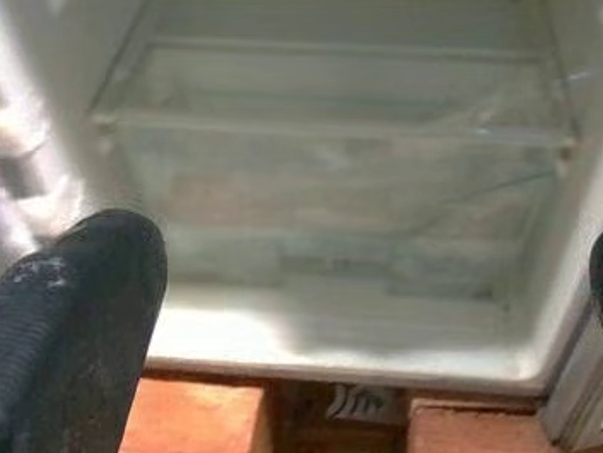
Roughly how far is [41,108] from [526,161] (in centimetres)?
36.5

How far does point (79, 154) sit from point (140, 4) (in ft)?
0.594

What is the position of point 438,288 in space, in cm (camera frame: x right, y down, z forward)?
(13.8, 6.0, 68.1)

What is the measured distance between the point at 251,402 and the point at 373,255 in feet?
0.613

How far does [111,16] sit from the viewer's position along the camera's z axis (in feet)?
1.861

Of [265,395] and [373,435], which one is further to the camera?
[373,435]

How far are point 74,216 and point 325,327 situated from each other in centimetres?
26.3

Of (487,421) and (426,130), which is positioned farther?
(487,421)

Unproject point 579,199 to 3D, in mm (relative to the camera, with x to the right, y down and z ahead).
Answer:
(211, -21, 505)

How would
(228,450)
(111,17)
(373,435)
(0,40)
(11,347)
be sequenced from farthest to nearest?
(373,435) > (228,450) > (111,17) > (0,40) > (11,347)

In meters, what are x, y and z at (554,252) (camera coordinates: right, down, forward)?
(0.214, 0.021, 0.567)

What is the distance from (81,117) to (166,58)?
0.147m

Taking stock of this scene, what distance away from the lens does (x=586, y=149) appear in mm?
488

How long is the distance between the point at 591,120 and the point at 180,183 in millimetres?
340

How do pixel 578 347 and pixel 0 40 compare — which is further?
pixel 578 347

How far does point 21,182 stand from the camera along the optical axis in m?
0.483

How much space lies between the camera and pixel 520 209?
0.586 metres

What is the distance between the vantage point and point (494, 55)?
61.2 centimetres

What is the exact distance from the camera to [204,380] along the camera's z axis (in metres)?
0.694

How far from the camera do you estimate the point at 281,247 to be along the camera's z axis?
2.176 feet

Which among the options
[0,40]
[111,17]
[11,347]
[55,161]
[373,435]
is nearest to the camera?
[11,347]

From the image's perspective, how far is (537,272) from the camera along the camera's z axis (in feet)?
2.015

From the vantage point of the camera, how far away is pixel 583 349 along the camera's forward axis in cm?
52.4
